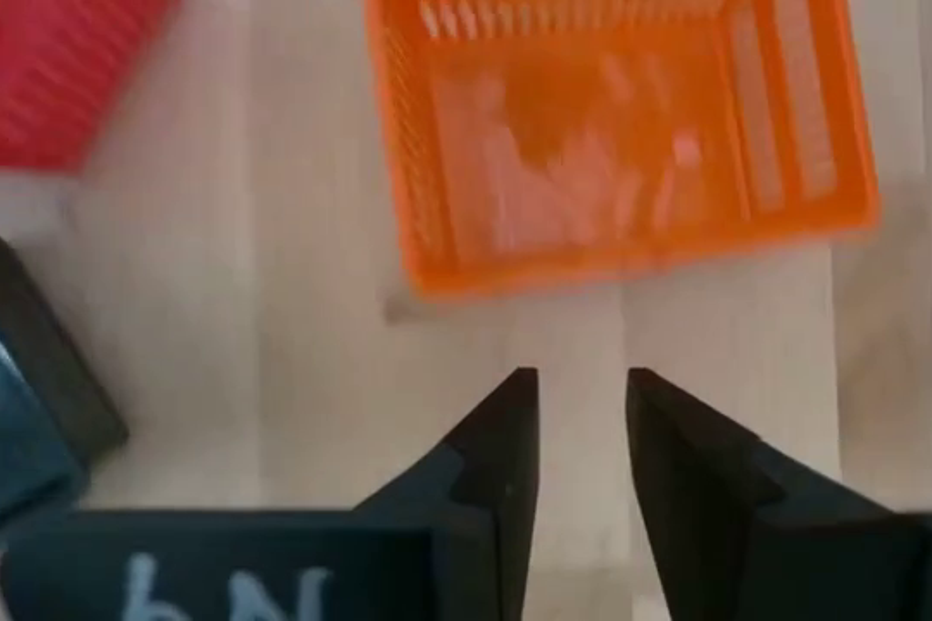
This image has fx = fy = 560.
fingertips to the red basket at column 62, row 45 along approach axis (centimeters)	8.4
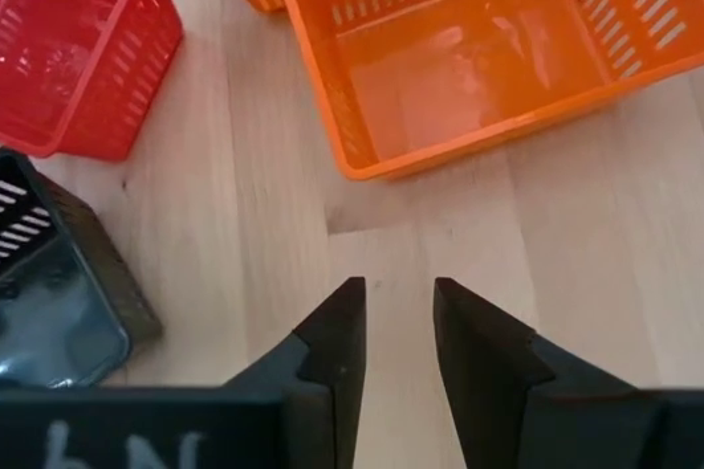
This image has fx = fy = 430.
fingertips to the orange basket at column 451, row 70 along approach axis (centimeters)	13.9
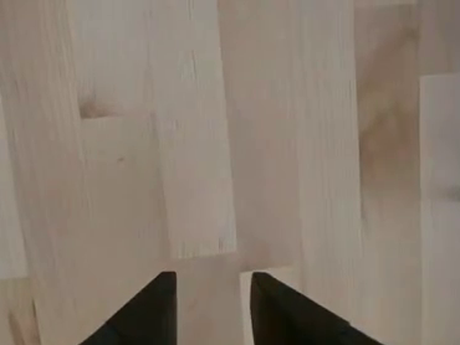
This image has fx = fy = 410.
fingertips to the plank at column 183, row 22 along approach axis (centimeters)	18.2
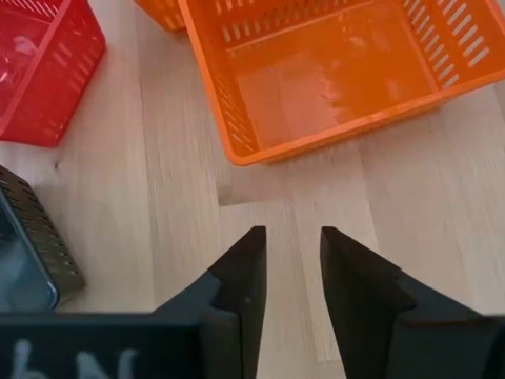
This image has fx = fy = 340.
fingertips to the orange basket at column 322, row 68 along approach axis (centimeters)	14.4
